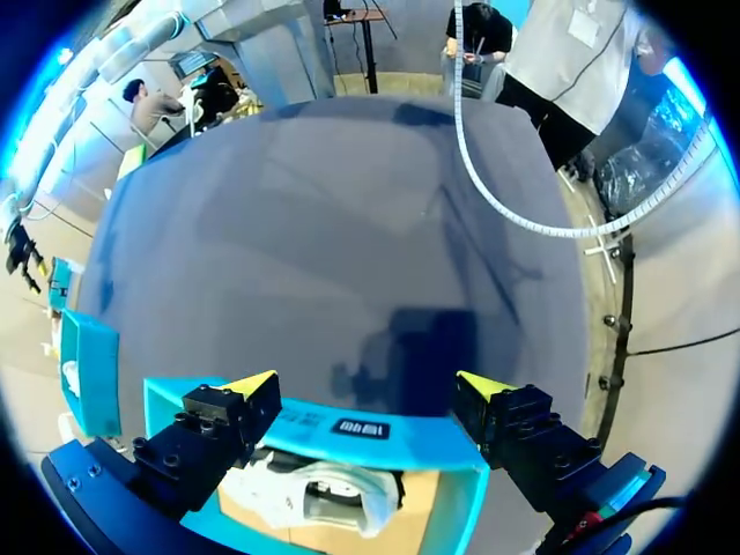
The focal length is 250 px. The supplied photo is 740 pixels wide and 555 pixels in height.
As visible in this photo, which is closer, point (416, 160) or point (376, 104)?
point (416, 160)

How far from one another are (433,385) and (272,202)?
0.388 meters

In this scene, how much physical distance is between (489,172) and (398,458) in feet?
1.427

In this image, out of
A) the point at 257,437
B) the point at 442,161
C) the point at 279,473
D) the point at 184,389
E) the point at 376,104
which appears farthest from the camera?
the point at 376,104

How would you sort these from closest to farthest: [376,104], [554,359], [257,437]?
1. [257,437]
2. [554,359]
3. [376,104]

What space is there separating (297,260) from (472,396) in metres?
0.315

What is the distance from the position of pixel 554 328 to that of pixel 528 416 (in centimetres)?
30.6

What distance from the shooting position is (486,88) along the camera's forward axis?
42.98 inches

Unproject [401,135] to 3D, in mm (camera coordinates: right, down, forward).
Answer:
(64, -283, 406)

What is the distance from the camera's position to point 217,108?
172.5 centimetres

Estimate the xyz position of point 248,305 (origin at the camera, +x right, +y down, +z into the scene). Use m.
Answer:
(-0.186, 0.035, 0.345)

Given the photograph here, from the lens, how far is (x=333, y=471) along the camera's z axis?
19.2cm

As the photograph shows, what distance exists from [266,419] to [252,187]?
0.446 metres

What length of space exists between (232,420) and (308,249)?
31.3 cm

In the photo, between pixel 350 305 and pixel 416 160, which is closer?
pixel 350 305

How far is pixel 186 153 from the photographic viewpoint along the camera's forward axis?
51.8 cm

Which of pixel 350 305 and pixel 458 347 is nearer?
pixel 458 347

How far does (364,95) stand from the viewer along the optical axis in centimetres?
46.4

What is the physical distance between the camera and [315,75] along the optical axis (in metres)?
0.677

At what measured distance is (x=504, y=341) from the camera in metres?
0.286

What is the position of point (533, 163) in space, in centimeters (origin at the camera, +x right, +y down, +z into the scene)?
(32.8, -23.7, 36.0)

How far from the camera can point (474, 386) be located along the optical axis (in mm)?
92

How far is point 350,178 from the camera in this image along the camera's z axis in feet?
1.272
